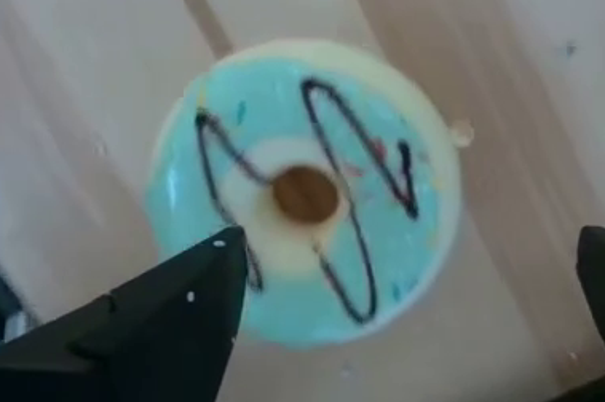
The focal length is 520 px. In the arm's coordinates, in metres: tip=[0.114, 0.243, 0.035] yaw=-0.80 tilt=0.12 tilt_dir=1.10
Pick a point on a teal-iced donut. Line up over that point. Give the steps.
Teal-iced donut: pixel (307, 193)
Spot straight below the gripper: (410, 217)
Gap right in the image ≈ -0.026 m
Gap up in the image ≈ 0.004 m
Image right, in the arm's axes = (cos(yaw), sin(yaw)) = (cos(-0.80), sin(-0.80)) = (0.697, -0.717)
Image up, in the arm's axes = (-sin(yaw), cos(yaw)) = (0.717, 0.697)
Move = gap right × image right + gap up × image up = -0.026 × (0.697, -0.717) + 0.004 × (0.717, 0.697) = (-0.015, 0.021) m
Goal = tip + move = (0.114, 0.243) + (-0.015, 0.021) = (0.099, 0.264) m
Length of the move = √((-0.015)² + 0.021²) = 0.026 m
Lined up before moving (within 0.02 m)? 0.026 ≥ 0.02, so no
